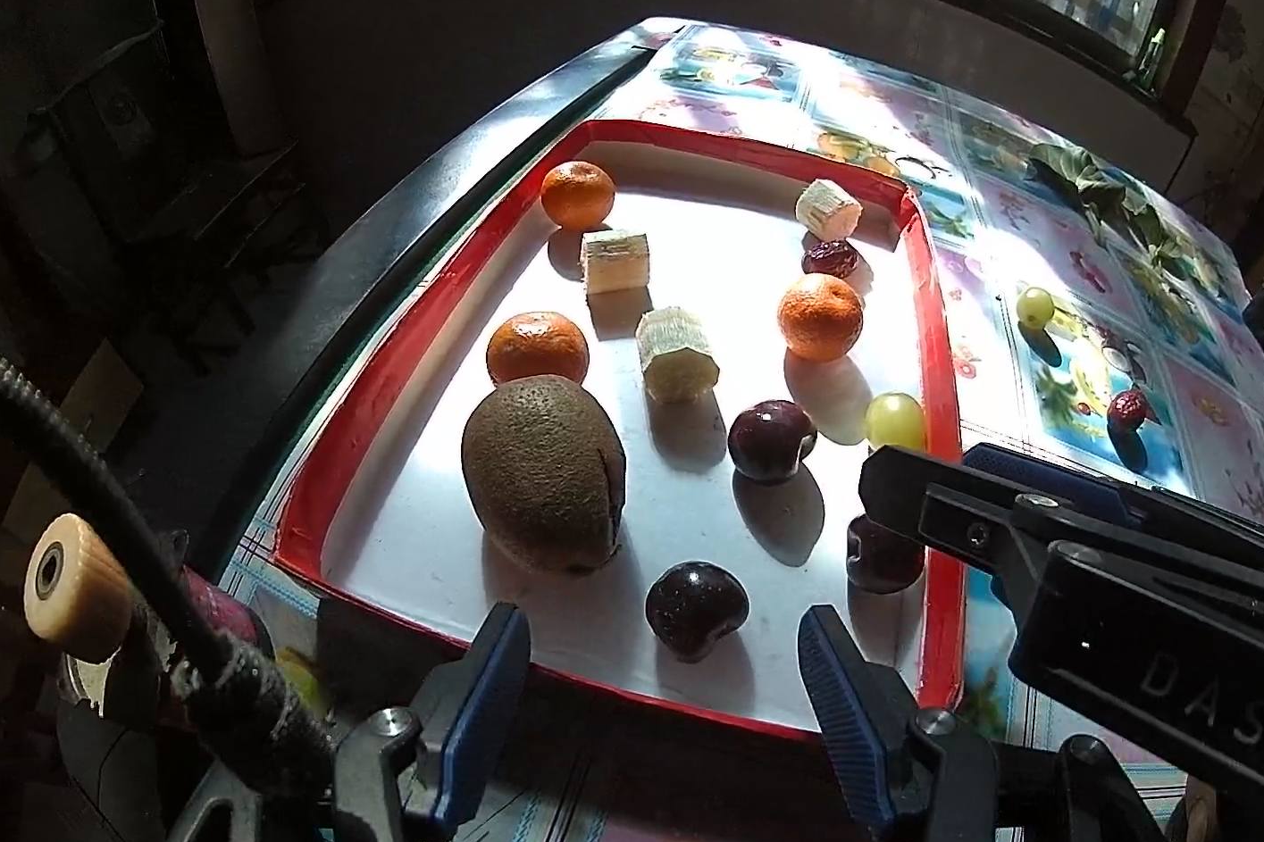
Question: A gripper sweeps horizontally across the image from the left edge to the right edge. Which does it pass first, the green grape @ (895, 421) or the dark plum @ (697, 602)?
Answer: the dark plum

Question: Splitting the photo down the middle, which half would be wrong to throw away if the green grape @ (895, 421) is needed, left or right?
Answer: right

